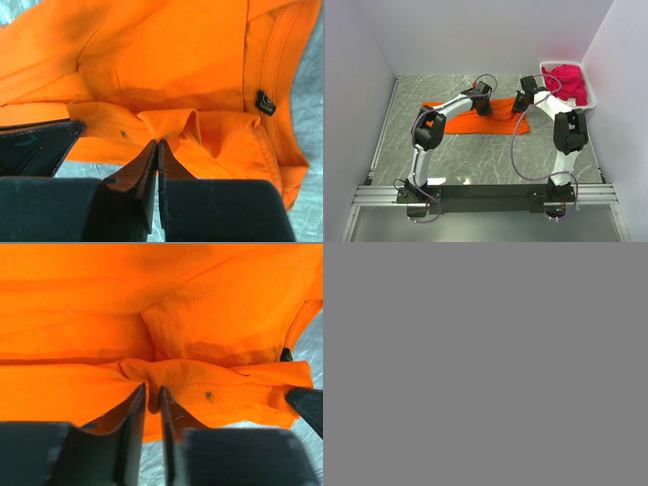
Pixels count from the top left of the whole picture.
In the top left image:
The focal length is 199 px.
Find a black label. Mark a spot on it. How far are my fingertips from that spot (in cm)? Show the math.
Where the fingertips would meet: pixel (158, 144), depth ~ 14.9 cm
Black label: pixel (265, 102), depth ~ 15.9 cm
Forward = object depth - fingertip depth = 15.9 - 14.9 = 1.0 cm
Right of the fingertips ~ 8.6 cm
Down from the fingertips ~ -3.2 cm
Total distance = sqrt(forward**2 + right**2 + down**2) = sqrt(1.0**2 + 8.6**2 + (-3.2)**2) = 9.2 cm
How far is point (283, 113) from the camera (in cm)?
16.4
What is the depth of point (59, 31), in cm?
21.5
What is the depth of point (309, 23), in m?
0.130
